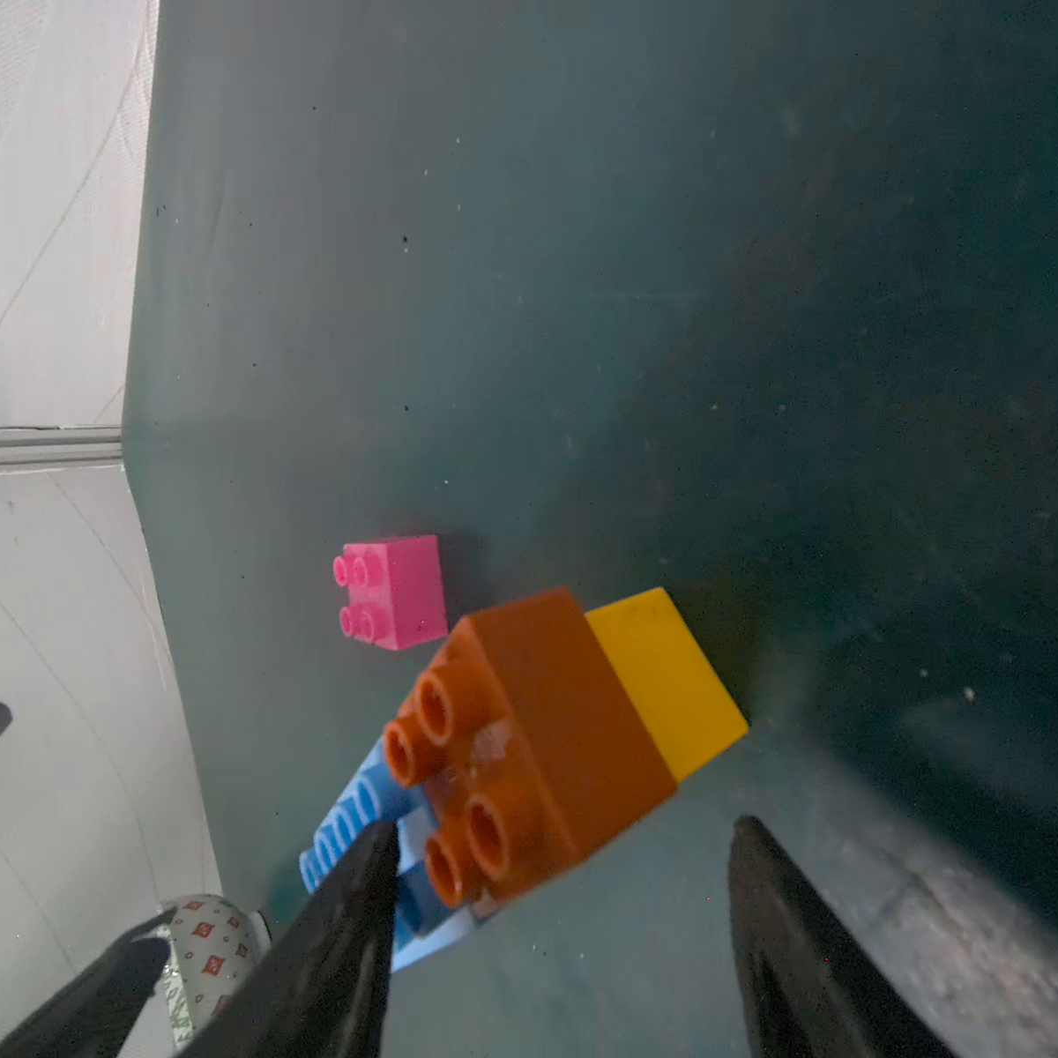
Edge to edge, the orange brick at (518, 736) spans 3.3 cm.
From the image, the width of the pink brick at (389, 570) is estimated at 3.3 cm.
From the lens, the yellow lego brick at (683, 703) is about 11.2 cm away.
